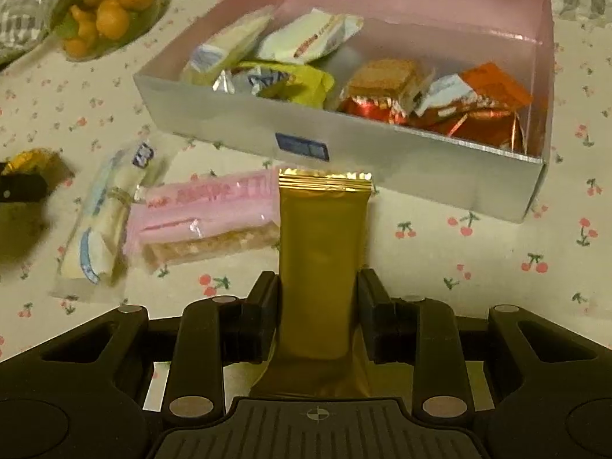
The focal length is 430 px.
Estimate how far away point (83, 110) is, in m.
0.34
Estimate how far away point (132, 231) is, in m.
0.21
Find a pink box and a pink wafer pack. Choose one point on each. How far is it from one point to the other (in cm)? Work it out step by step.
Pink box: pixel (441, 21), depth ≈ 34.7 cm
Pink wafer pack: pixel (209, 216), depth ≈ 20.1 cm
Offset in the image plane ≈ 22.0 cm
Depth offset = 34.7 - 20.1 = 14.6 cm
Distance = √(offset in the image plane² + depth offset²) = √(22.0² + 14.6²) = 26.4 cm
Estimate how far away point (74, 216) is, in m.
0.25
